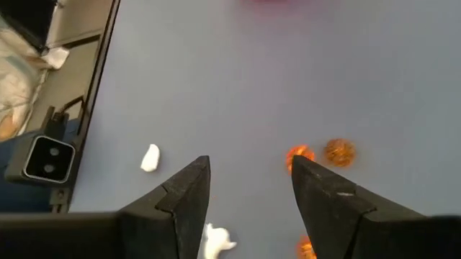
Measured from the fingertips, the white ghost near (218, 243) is 10.8 cm away.
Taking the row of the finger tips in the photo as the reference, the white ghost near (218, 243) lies below it.
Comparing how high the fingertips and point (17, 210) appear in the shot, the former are higher.
